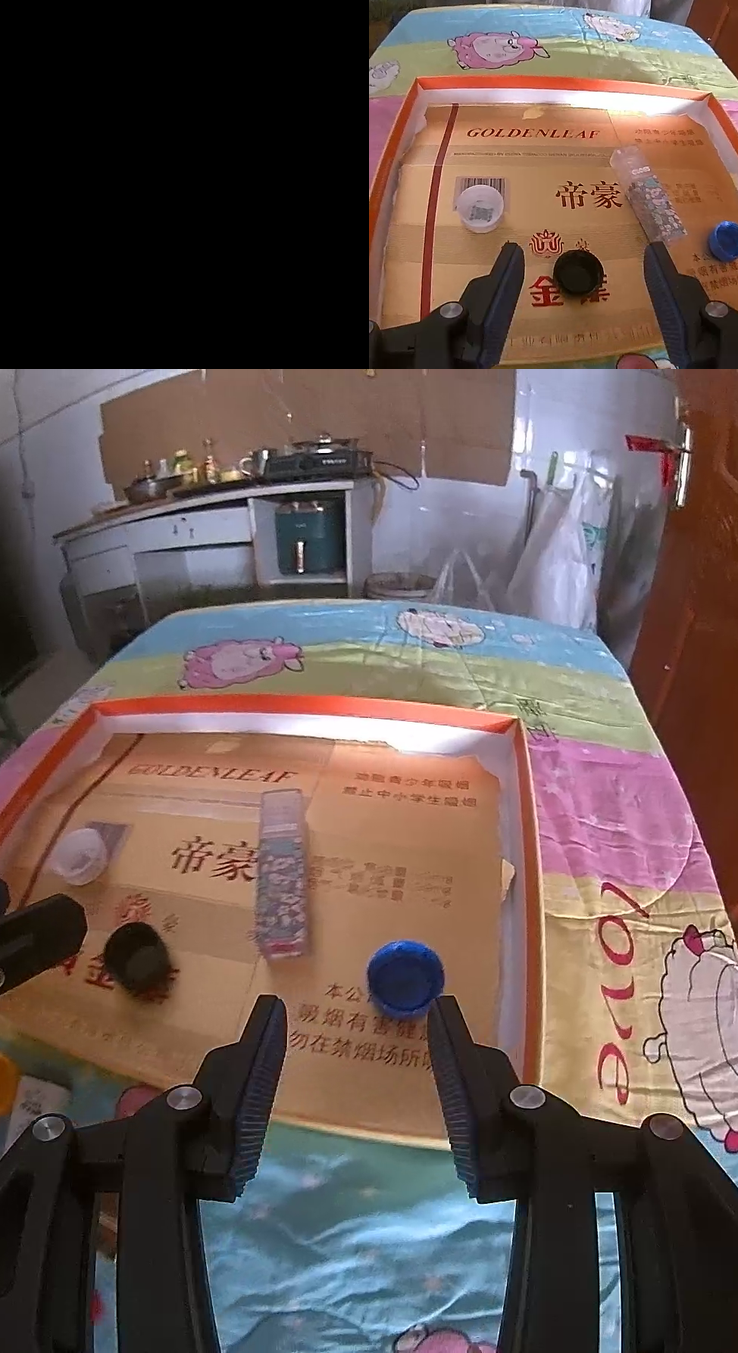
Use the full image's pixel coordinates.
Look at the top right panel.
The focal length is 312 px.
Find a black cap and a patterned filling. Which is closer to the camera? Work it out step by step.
Black cap: pixel (578, 274), depth ≈ 17.8 cm
Patterned filling: pixel (653, 198), depth ≈ 21.0 cm
Comparison: 17.8 < 21.0
Closer: black cap
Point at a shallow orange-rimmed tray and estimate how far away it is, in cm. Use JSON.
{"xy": [397, 140], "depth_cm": 20.7}
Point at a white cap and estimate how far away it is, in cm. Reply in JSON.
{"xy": [479, 208], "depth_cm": 18.9}
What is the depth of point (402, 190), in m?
0.195
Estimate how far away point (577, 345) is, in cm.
15.9
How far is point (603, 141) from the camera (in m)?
0.270
